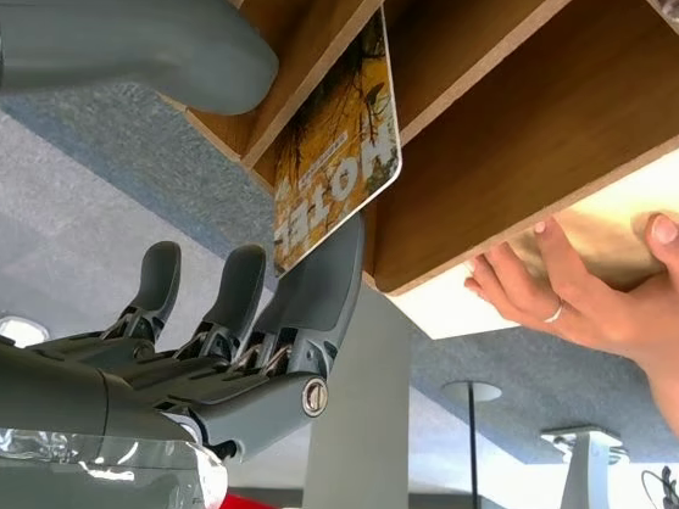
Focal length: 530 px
Operator: Is point (x=106, y=264) nearer the camera than point (x=507, y=448), or is it the reverse?
(A) point (x=507, y=448)
(B) point (x=106, y=264)
Robot: (B)
Operator: Based on this photo, what's the distance between point (x=106, y=264) and point (x=554, y=346)?
(A) 1.82 meters
(B) 0.92 meters
Robot: (A)
Operator: Tell me the distance from the viewpoint to point (x=577, y=78).
(A) 0.13 meters
(B) 0.08 meters
Robot: (A)
Operator: point (x=638, y=44) further from lens than point (x=59, y=217)
(A) No
(B) Yes
Robot: (A)
Operator: Tell me the distance between point (x=507, y=448) and point (x=113, y=242).
(A) 25.74 meters
(B) 12.48 meters
(C) 6.05 meters
(D) 2.94 meters
Robot: (D)
Operator: Estimate the camera's range to point (x=554, y=346).
(A) 2.24 meters
(B) 4.89 meters
Robot: (A)
Operator: Give the depth of point (x=113, y=242) relative to the camera.
(A) 1.79 meters
(B) 0.93 meters
Robot: (A)
